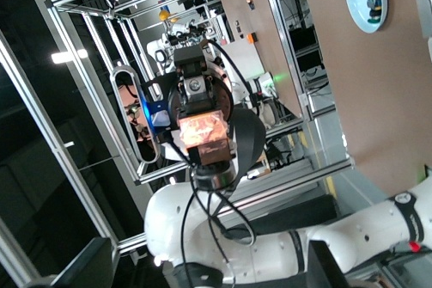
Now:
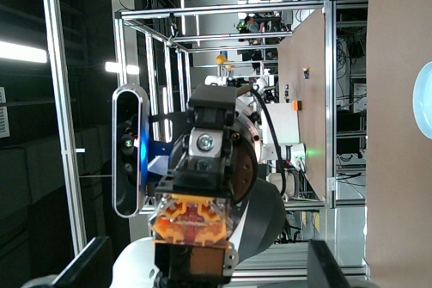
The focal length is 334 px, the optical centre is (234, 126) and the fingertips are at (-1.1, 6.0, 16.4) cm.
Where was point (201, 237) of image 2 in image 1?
[212, 136]
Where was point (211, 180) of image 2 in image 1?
[207, 103]
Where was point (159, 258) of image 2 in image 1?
[192, 157]
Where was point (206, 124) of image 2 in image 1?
[190, 74]
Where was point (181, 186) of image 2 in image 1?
[191, 112]
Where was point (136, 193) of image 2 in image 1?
[154, 144]
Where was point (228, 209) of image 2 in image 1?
[222, 117]
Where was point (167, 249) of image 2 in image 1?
[196, 149]
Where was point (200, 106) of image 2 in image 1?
[182, 64]
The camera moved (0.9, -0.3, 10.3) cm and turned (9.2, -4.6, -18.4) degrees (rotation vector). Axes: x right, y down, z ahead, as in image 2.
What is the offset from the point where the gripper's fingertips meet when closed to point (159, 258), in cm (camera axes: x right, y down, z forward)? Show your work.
Same point in image 1: (192, 157)
Lens distortion: small
Without the rotation = (192, 157) rotated by (-9.2, 4.6, 18.4) degrees = (202, 200)
Disparity in y = 200 − 258 = -58 px
Pixels from centre = 200 − 126 = 74 px
Depth = (focal length × move down − pixels from centre × move ahead) / disparity = (334 × (-0.3) − 74 × 10.3) / (-58) = (-100.2 − 762.2) / (-58) = -862.4 / (-58) = 14.9 cm
Right of the camera = (x − centre x) × depth / focal length = (159 − 234) × 14.9 / 334 = -3.3 cm
Down from the camera = (y − centre y) × depth / focal length = (258 − 126) × 14.9 / 334 = 5.9 cm
From the fingertips = (right, down, depth) − fingertips = (-3.3, 5.9, 14.9) − (-1.1, 6.0, 16.4) = (-2.2, -0.1, -1.5) cm
Between the fingers? maybe
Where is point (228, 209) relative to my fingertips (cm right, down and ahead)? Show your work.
Same point in image 1: (222, 117)
Lens distortion: small
Without the rotation = (222, 117) rotated by (-9.2, 4.6, 18.4) degrees = (243, 171)
Disparity in y = 171 − 209 = -38 px
Pixels from centre = 171 − 126 = 45 px
Depth = (focal length × move down − pixels from centre × move ahead) / disparity = (334 × (-0.3) − 45 × 10.3) / (-38) = (-100.2 − 463.5) / (-38) = -563.7 / (-38) = 14.8 cm
Right of the camera = (x − centre x) × depth / focal length = (228 − 234) × 14.8 / 334 = -0.3 cm
Down from the camera = (y − centre y) × depth / focal length = (209 − 126) × 14.8 / 334 = 3.7 cm
From the fingertips = (right, down, depth) − fingertips = (-0.3, 3.7, 14.8) − (-1.1, 6.0, 16.4) = (0.8, -2.3, -1.6) cm
Between the fingers? no
